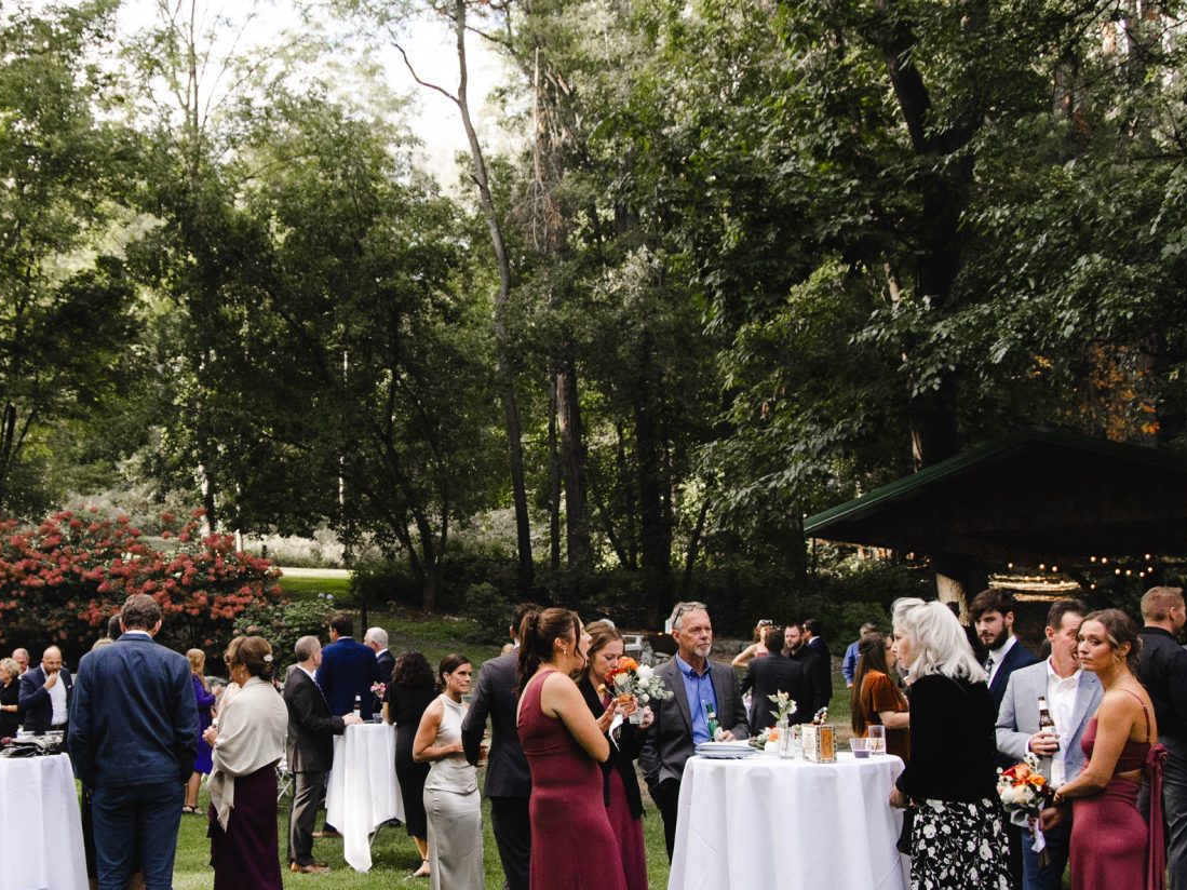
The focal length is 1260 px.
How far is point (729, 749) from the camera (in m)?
5.707
